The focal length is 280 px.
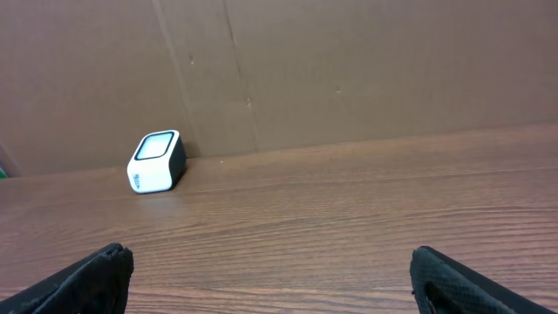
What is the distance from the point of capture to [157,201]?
539 millimetres

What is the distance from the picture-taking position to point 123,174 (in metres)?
0.69

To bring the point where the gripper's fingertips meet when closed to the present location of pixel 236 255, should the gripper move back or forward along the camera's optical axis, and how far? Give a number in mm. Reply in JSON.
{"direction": "forward", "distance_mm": 271}

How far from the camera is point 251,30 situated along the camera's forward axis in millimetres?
555

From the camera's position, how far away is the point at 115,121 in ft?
2.32

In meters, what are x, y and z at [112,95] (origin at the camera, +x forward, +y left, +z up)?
(0.674, 0.395, 0.145)

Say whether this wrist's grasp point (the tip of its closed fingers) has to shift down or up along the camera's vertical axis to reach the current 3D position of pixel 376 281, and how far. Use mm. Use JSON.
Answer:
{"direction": "down", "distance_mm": 97}

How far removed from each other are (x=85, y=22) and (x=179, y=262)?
56.8 cm

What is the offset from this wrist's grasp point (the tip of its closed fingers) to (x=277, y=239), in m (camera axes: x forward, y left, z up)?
(0.286, -0.002, -0.078)

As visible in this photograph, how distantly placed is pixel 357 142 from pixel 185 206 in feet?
1.23

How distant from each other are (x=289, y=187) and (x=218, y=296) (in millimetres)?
228

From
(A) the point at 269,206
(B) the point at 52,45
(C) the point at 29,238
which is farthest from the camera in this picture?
(B) the point at 52,45

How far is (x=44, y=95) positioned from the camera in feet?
2.34

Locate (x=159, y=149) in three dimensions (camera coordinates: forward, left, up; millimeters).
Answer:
(583, 242, 13)

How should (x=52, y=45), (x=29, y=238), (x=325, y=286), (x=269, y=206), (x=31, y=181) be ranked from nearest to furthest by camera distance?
(x=325, y=286) < (x=269, y=206) < (x=29, y=238) < (x=52, y=45) < (x=31, y=181)

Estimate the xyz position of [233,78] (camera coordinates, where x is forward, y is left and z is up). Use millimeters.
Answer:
(604, 92, 164)

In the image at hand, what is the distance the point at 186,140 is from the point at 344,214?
0.45 metres

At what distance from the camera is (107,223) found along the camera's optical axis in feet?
1.63

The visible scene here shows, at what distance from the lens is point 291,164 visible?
1.884 ft

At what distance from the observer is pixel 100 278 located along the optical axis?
80 millimetres

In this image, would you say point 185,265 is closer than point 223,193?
Yes

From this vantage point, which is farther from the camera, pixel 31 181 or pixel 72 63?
pixel 31 181

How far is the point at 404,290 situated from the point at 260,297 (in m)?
0.15

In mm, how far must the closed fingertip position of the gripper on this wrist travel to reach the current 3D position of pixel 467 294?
54

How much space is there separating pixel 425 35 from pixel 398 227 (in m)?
0.36

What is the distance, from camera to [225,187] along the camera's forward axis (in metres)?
0.54
